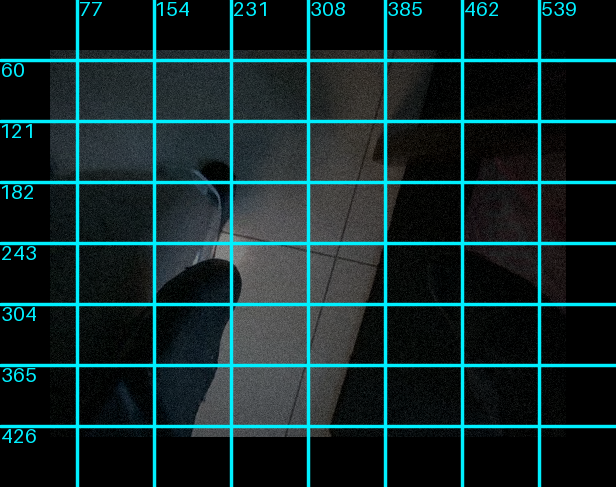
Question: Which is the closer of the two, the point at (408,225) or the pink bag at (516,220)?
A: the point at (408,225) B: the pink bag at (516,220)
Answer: B

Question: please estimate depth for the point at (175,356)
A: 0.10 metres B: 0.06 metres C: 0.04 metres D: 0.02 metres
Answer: B

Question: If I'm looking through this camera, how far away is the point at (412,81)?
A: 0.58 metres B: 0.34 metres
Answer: A

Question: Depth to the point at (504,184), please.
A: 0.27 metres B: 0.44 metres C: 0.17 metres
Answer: B

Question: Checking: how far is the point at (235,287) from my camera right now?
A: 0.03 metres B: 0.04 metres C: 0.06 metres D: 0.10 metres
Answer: D

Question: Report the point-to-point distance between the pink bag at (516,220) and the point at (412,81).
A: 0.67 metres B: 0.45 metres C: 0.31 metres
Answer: C

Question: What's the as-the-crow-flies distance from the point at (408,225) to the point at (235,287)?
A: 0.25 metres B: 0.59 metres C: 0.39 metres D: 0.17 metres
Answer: B

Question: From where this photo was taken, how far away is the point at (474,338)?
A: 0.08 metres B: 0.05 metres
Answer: A

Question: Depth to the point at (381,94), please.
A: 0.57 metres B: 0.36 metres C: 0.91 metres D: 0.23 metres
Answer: A

